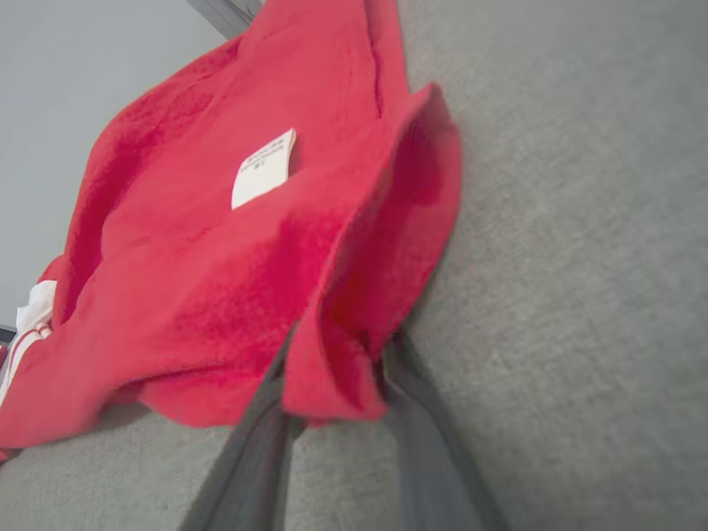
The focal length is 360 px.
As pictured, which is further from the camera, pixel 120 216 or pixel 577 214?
pixel 120 216

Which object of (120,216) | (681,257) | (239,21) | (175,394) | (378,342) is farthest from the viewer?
(239,21)

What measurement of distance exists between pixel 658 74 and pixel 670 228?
34mm

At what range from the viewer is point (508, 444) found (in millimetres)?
66

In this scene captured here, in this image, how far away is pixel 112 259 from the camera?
0.154m

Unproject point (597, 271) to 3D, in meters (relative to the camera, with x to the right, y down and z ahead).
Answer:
(0.044, 0.001, 0.067)

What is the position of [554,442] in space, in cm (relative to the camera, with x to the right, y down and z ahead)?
(3.4, 3.0, 6.2)

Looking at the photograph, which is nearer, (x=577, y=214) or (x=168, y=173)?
(x=577, y=214)

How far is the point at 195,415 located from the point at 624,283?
113 millimetres

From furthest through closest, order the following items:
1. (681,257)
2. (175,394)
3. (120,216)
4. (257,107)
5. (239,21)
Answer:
(239,21) > (120,216) > (257,107) > (175,394) > (681,257)

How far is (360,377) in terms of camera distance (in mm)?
73

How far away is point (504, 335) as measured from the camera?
0.239 ft

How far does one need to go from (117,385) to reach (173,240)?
0.184ft

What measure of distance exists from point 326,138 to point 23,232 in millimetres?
777

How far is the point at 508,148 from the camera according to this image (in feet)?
0.284

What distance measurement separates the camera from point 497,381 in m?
0.071

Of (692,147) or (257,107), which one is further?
(257,107)

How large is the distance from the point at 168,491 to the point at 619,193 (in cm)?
15.2

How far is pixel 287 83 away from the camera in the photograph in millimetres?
153

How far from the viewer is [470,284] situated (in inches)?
3.16

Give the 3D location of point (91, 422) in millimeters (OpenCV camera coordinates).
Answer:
(-117, 70, 154)

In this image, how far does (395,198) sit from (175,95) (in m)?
0.195

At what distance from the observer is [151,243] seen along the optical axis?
0.148 m
